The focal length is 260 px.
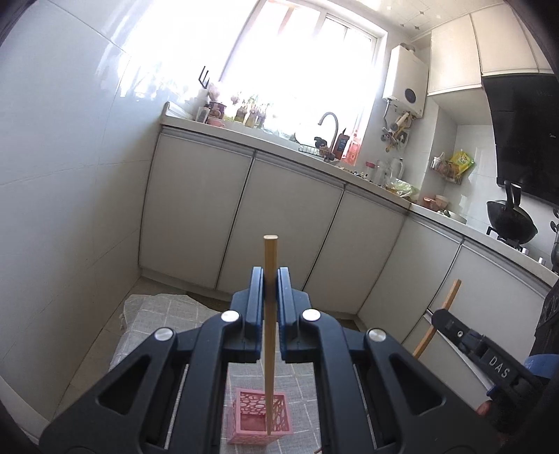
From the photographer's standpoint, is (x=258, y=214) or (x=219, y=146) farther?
(x=258, y=214)

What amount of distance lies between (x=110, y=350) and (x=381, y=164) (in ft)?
5.526

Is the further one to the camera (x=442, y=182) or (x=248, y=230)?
(x=442, y=182)

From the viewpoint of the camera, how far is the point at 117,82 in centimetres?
33.8

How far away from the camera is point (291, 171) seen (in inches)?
31.15

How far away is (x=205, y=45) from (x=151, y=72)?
0.447 m

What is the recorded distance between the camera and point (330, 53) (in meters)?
1.234

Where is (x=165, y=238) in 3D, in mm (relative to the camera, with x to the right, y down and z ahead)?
(-418, 72, 809)

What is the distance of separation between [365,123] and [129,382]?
5.233 feet

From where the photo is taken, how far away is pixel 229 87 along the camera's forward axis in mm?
1156

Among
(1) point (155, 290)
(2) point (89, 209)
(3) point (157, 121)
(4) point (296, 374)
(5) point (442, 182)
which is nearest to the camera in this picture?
(4) point (296, 374)

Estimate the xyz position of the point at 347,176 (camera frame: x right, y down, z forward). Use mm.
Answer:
(313, -173, 807)

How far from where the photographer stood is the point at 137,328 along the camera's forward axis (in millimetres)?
336

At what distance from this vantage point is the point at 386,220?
35.39 inches

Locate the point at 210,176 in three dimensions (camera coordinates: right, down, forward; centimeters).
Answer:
(-20.9, -16.2, 76.3)

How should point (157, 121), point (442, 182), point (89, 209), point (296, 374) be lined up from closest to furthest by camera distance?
point (296, 374), point (89, 209), point (157, 121), point (442, 182)

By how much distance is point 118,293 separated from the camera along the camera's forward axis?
65.5 centimetres

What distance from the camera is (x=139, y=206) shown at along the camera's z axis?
2.413 feet

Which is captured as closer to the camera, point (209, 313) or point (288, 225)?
point (209, 313)

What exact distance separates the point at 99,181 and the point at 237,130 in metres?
0.921

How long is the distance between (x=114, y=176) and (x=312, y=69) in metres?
1.433

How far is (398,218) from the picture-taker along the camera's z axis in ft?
2.966

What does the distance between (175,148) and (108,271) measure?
49.7 cm
